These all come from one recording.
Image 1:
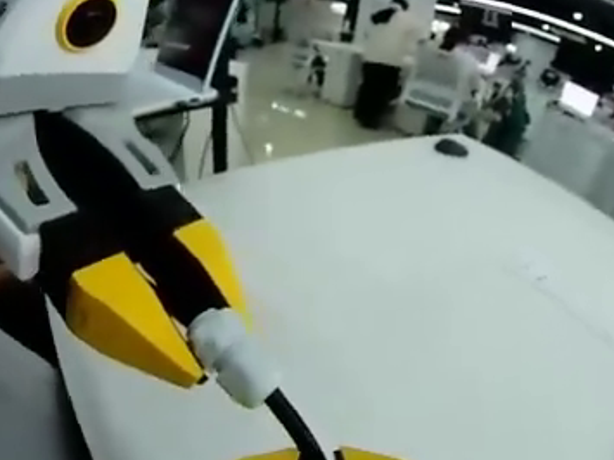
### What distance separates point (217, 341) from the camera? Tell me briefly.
Looks like 10.2 centimeters.

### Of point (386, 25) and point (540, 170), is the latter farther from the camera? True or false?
false

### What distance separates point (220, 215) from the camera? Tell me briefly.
About 52.8 centimeters.

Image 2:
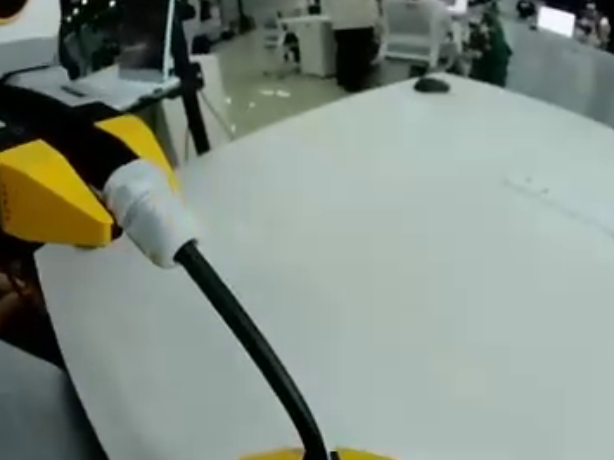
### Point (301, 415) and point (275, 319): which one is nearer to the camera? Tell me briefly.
Should be point (301, 415).

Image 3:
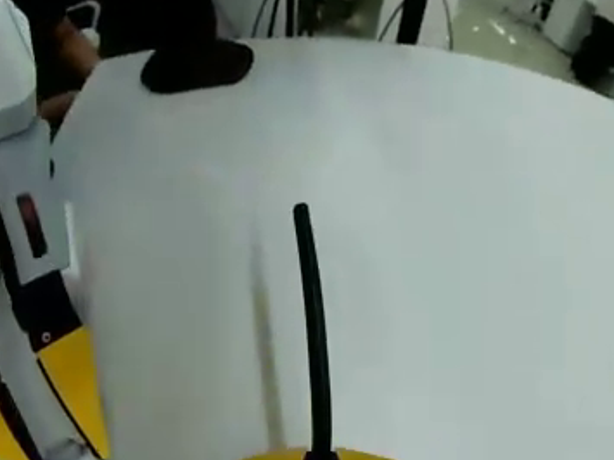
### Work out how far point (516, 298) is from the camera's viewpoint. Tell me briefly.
Roughly 18.9 centimeters from the viewpoint.

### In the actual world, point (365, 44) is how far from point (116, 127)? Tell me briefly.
Looks like 27.0 centimeters.

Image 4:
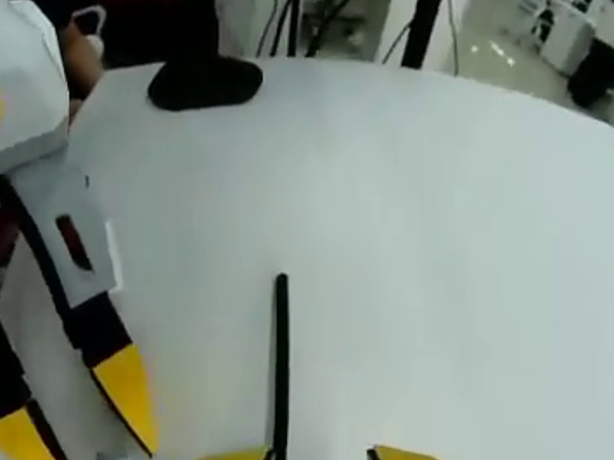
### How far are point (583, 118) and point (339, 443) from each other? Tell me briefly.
Close to 57.9 centimeters.

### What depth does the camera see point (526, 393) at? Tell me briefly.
Estimated at 16.8 centimeters.

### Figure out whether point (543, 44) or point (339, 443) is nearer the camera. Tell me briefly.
Looks like point (339, 443).

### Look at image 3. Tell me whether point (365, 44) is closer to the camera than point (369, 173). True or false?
false

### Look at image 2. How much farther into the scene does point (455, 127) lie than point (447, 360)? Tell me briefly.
Looks like 40.5 centimeters.

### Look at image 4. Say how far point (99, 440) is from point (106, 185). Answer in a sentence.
I get 17.0 centimeters.

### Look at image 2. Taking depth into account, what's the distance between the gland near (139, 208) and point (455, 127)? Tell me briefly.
Looks like 69.8 centimeters.

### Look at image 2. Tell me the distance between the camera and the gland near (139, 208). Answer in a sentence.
I'd say 9.3 centimeters.

